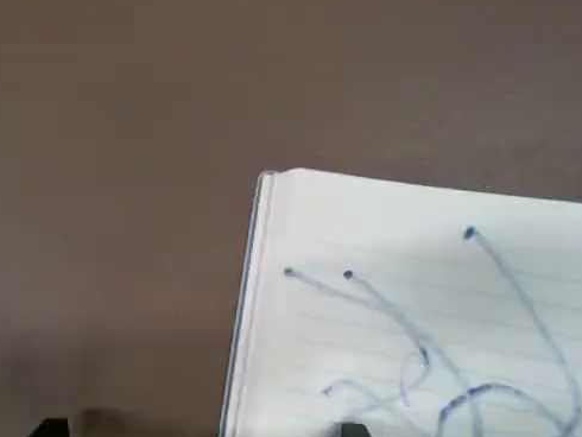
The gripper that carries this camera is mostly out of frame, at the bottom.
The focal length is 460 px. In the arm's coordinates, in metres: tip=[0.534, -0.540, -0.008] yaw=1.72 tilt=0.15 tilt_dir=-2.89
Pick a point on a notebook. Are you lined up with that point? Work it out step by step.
Notebook: at (431, 316)
Going straight down, the gripper lands at: (207, 427)
Error right in the image ~ 0.072 m
Error up in the image ~ 0.039 m
Image right, in the arm's axes = (cos(yaw), sin(yaw)) = (cos(1.72), sin(1.72)) = (-0.149, 0.989)
Image up, in the arm's axes = (-sin(yaw), cos(yaw)) = (-0.989, -0.149)
Move = error right * image right + error up * image up = 0.072 * (-0.149, 0.989) + 0.039 * (-0.989, -0.149) = (-0.049, 0.065) m
New position = tip + move = (0.534, -0.540) + (-0.049, 0.065) = (0.485, -0.475) m
Length of the move = sqrt((-0.049)**2 + 0.065**2) = 0.081 m
Lined up (within 0.02 m)? 0.081 >= 0.02, so no
